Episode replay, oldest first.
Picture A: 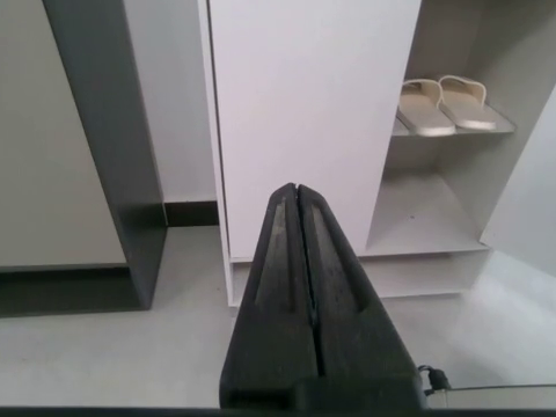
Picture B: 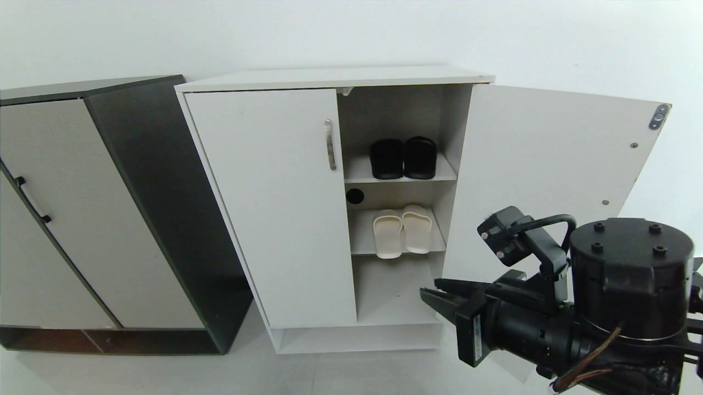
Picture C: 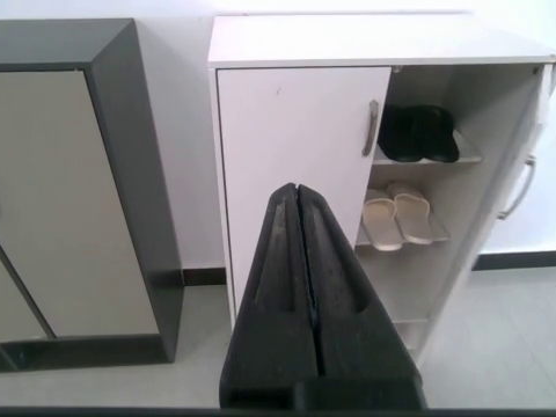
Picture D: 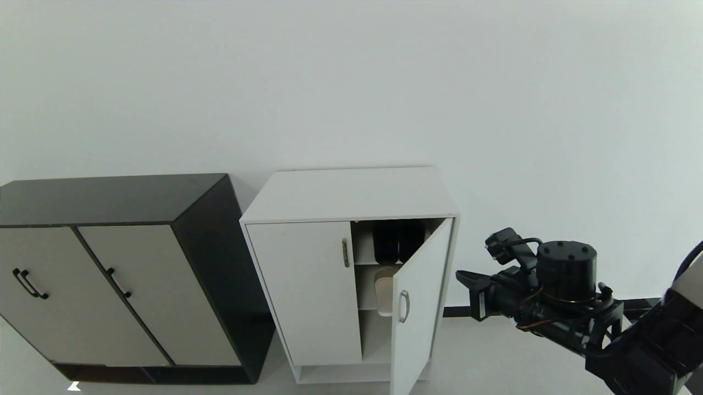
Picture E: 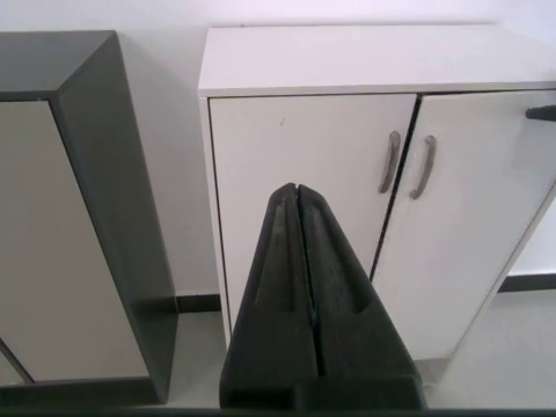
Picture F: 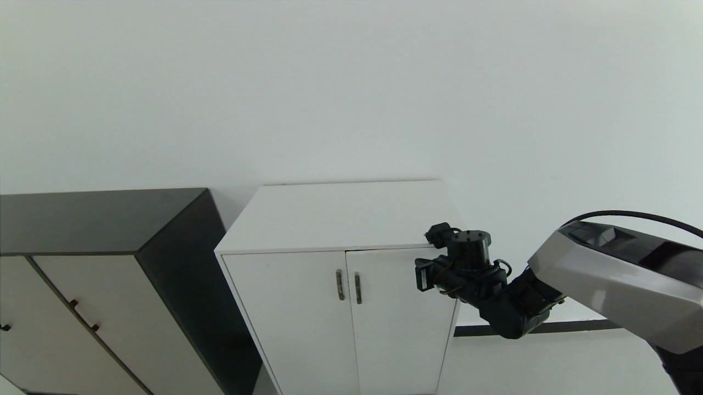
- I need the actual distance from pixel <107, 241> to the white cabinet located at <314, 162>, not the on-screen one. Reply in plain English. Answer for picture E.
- roughly 325 millimetres
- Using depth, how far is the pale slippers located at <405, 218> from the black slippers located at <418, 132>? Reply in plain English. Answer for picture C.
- That's roughly 216 millimetres.
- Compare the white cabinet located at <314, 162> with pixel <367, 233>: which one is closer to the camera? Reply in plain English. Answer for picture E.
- The closer one is the white cabinet located at <314, 162>.
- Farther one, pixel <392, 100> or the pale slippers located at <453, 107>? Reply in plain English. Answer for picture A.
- The farther one is the pale slippers located at <453, 107>.
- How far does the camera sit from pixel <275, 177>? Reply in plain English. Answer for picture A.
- Around 586 millimetres.
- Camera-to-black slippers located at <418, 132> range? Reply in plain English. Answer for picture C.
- About 775 millimetres.
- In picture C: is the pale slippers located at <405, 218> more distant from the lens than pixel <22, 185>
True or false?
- True
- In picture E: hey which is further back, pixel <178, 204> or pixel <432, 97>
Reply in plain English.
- The farther one is pixel <178, 204>.
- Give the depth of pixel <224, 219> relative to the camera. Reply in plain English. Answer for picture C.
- The depth is 689 millimetres.
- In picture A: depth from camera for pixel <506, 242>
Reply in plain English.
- Close to 699 millimetres.
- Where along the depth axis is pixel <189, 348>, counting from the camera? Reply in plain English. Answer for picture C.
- 1030 millimetres from the camera.
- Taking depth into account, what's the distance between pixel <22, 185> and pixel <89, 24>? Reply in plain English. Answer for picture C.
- They're about 313 millimetres apart.
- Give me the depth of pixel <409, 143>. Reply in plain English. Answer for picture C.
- It's roughly 754 millimetres from the lens.
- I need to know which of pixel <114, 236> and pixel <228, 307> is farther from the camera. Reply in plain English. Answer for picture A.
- Pixel <228, 307>, by depth.
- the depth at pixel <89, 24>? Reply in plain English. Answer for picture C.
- Roughly 679 millimetres from the viewpoint.
